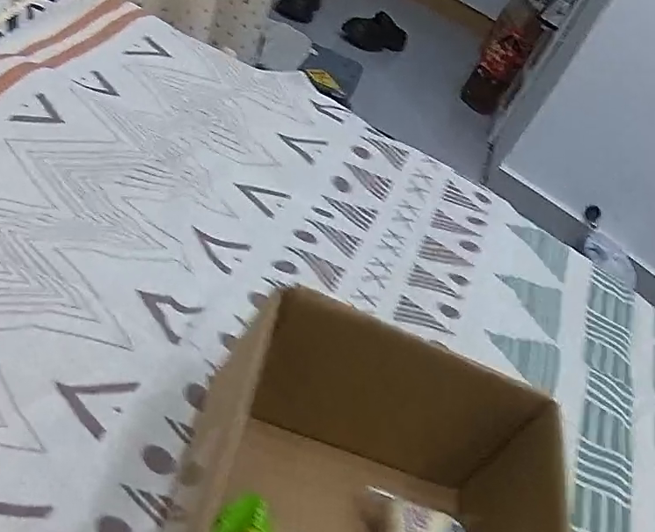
**Depth ordering question: pixel x=194, y=418 in front of pixel x=182, y=5 relative to the camera?**
Yes

**Which is farther from the spot the photo was taken from, pixel x=180, y=66 or pixel x=130, y=333?**
Seen from the camera, of pixel x=180, y=66 and pixel x=130, y=333 the further one is pixel x=180, y=66.

**Estimate depth: pixel x=154, y=470. Roughly is fine.**
The z-distance from the camera to pixel x=154, y=470 is 30 centimeters.

